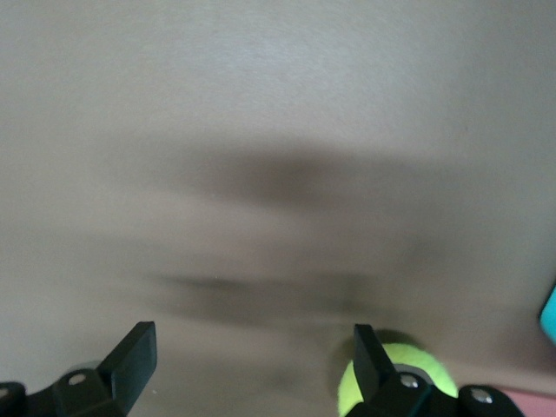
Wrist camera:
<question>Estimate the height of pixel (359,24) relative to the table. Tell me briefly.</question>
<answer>It's 0.000 m up.</answer>
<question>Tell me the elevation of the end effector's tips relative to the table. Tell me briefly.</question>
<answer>The drop is 0.050 m.</answer>
